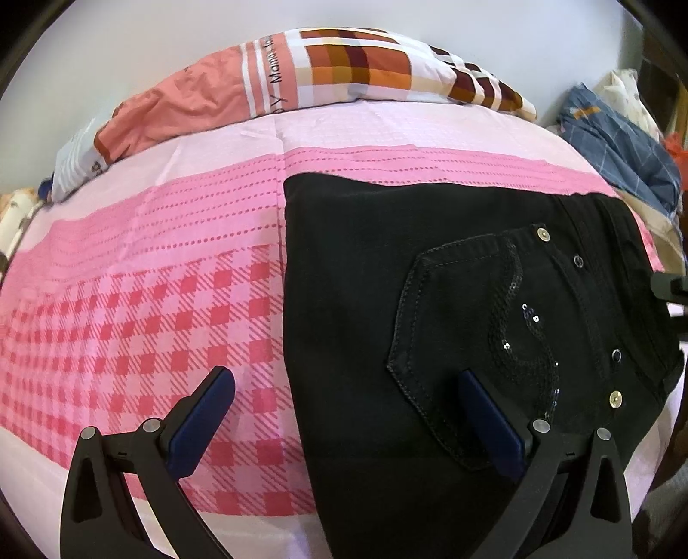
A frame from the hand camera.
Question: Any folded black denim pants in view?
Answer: Yes

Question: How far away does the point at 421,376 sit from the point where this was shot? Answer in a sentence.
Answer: Judging by eye, the point at 421,376 is 0.097 metres from the camera.

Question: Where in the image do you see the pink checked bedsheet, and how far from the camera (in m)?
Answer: 151,310, 0.140 metres

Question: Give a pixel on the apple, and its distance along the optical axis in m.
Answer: I can't see the apple here.

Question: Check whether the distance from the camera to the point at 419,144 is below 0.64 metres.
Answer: Yes

